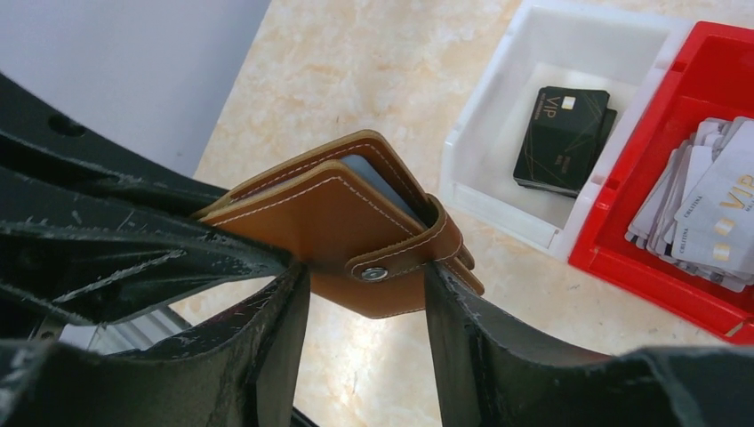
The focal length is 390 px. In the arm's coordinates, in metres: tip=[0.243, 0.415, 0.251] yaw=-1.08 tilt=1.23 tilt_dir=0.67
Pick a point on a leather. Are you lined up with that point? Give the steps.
Leather: pixel (305, 208)
Where the gripper would land if lowered straight down: (366, 269)
Offset right in the picture: about -0.001 m
Offset up in the picture: about 0.012 m
Picture right, in the arm's axes = (cos(yaw), sin(yaw)) = (cos(-1.08), sin(-1.08)) = (0.471, -0.882)
Picture up, in the arm's axes = (-sin(yaw), cos(yaw)) = (0.882, 0.471)
Move = offset right * picture right + offset up * picture up = -0.001 * (0.471, -0.882) + 0.012 * (0.882, 0.471) = (0.010, 0.007) m
Goal = tip + move = (0.243, 0.415) + (0.010, 0.007) = (0.253, 0.422) m
Distance to move = sqrt(0.010^2 + 0.007^2) = 0.012 m
Lined up (within 0.02 m)? 0.012 < 0.02, so yes
